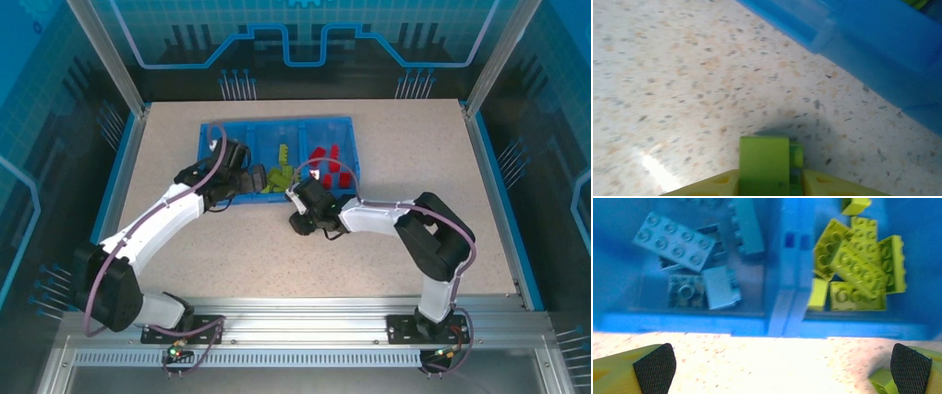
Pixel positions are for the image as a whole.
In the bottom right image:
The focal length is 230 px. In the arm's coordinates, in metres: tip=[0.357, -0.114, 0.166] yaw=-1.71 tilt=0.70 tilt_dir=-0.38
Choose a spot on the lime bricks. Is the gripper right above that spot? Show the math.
Lime bricks: at (859, 265)
Going straight down, the gripper lands at: (760, 339)
Offset right in the picture: about 0.106 m
Offset up in the picture: about 0.073 m
Picture right, in the arm's axes = (cos(yaw), sin(yaw)) = (cos(-1.71), sin(-1.71)) = (-0.139, -0.990)
Picture up, in the arm's axes = (-sin(yaw), cos(yaw)) = (0.990, -0.139)
Move = offset right * picture right + offset up * picture up = 0.106 * (-0.139, -0.990) + 0.073 * (0.990, -0.139) = (0.058, -0.115) m
Target = tip + move = (0.357, -0.114) + (0.058, -0.115) = (0.415, -0.229) m
Length of the move = sqrt(0.058^2 + (-0.115)^2) = 0.129 m
Lined up (within 0.02 m)? 0.129 >= 0.02, so no
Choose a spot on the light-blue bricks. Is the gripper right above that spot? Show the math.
Light-blue bricks: at (681, 242)
Going straight down, the gripper lands at: (760, 339)
Offset right in the picture: about -0.070 m
Offset up in the picture: about 0.082 m
Picture right, in the arm's axes = (cos(yaw), sin(yaw)) = (cos(-1.71), sin(-1.71)) = (-0.139, -0.990)
Picture up, in the arm's axes = (-sin(yaw), cos(yaw)) = (0.990, -0.139)
Move = offset right * picture right + offset up * picture up = -0.070 * (-0.139, -0.990) + 0.082 * (0.990, -0.139) = (0.091, 0.058) m
Target = tip + move = (0.357, -0.114) + (0.091, 0.058) = (0.448, -0.056) m
Length of the move = sqrt(0.091^2 + 0.058^2) = 0.108 m
Lined up (within 0.02 m)? 0.108 >= 0.02, so no
